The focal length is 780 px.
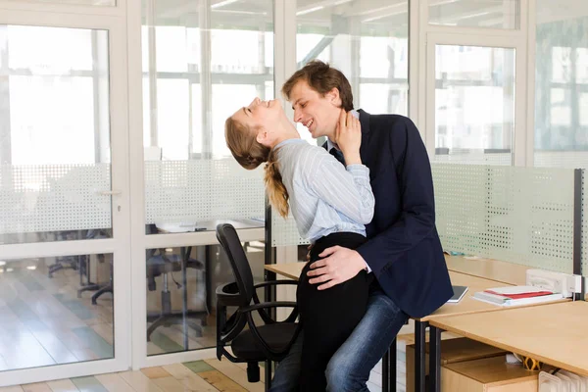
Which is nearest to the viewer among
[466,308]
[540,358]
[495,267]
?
[540,358]

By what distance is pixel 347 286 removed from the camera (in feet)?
7.06

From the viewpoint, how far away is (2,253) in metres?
4.11

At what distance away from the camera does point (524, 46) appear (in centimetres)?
556

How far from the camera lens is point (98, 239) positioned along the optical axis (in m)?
4.32

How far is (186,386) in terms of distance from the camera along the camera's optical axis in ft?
13.3

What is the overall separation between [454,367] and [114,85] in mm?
2620

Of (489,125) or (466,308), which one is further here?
(489,125)

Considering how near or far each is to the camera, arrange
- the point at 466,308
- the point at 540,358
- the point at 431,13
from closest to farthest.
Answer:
the point at 540,358
the point at 466,308
the point at 431,13

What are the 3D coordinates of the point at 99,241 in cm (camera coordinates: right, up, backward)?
(-107, -25, -432)

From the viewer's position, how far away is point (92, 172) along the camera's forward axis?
4277 millimetres

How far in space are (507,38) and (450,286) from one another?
3612mm

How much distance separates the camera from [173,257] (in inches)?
178

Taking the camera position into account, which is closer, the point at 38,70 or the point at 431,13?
the point at 38,70

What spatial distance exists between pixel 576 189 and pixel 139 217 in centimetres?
244

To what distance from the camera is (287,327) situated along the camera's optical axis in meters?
3.14

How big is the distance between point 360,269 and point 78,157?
2.54m

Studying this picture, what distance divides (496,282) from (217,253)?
1985mm

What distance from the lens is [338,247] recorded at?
2.15 m

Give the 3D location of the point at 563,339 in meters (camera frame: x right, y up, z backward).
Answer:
(0.75, -0.40, -2.20)

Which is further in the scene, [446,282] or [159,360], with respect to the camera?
[159,360]

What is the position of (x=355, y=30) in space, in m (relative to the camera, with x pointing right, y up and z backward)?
(0.39, 1.05, -4.98)

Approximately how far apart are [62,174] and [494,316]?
2.60 m
